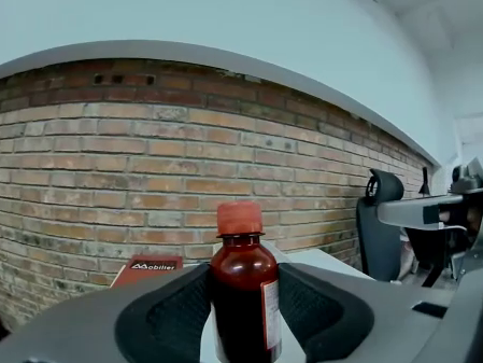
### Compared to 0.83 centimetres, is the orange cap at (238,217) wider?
yes

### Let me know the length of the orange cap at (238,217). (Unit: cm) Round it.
Approximately 3 centimetres.

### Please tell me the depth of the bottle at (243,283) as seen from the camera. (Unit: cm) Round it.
About 8 centimetres from the camera.

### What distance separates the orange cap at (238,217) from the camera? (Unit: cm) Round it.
It's 9 centimetres away.

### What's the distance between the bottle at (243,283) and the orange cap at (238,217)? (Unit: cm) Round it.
It's about 4 centimetres.

